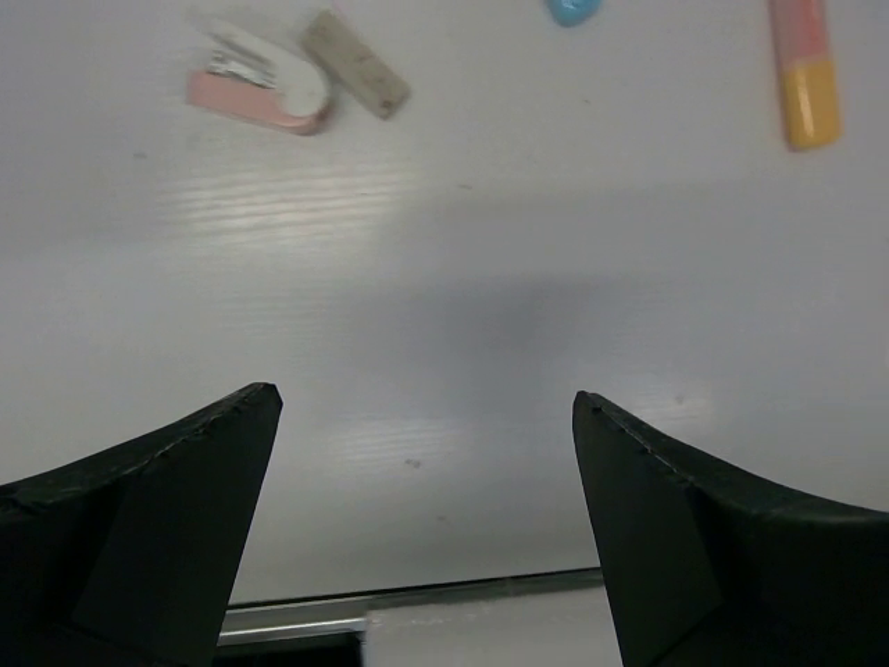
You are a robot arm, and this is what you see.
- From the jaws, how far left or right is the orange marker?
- 0.194 meters to the right
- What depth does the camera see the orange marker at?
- 0.280 meters
